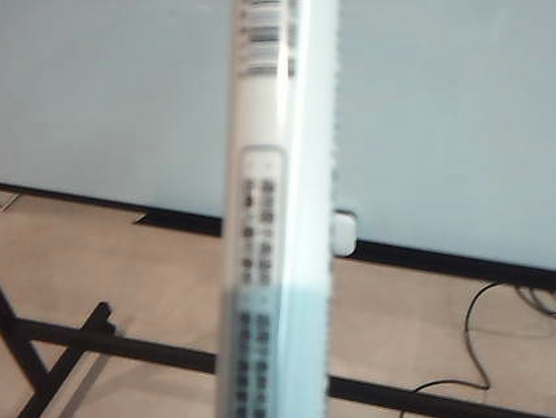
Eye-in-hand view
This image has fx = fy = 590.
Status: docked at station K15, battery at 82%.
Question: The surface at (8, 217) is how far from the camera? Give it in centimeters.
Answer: 204

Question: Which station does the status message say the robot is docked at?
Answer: It is docked at station K15.

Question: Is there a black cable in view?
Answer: Yes, on the right.

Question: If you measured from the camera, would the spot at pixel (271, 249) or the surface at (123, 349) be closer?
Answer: spot at pixel (271, 249)

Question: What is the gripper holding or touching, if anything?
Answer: No gripper fingers are in view, so it's unclear whether the long white item with printed labels close to the camera is being held.

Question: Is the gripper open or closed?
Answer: Can't tell; no fingers or jaws are visible.

